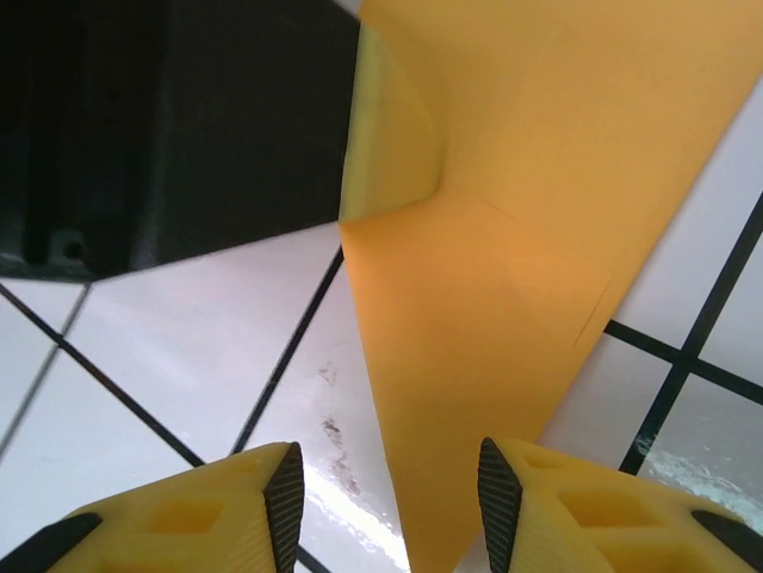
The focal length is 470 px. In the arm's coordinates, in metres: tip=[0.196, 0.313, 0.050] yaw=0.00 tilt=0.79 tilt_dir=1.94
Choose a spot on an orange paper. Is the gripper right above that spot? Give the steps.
Orange paper: at (560, 122)
Spot straight below the gripper: (442, 451)
Error right in the image ~ 0.041 m
Error up in the image ~ 0.091 m
Image right, in the arm's axes = (cos(yaw), sin(yaw)) = (cos(0.00), sin(0.00)) = (1.000, 0.000)
Image up, in the arm's axes = (-sin(yaw), cos(yaw)) = (0.000, 1.000)
Move = error right * image right + error up * image up = 0.041 * (1.000, 0.000) + 0.091 * (0.000, 1.000) = (0.041, 0.091) m
Target = tip + move = (0.196, 0.313) + (0.041, 0.091) = (0.237, 0.404) m
Distance to move = sqrt(0.041**2 + 0.091**2) = 0.100 m
Lined up (within 0.02 m)? 0.100 >= 0.02, so no
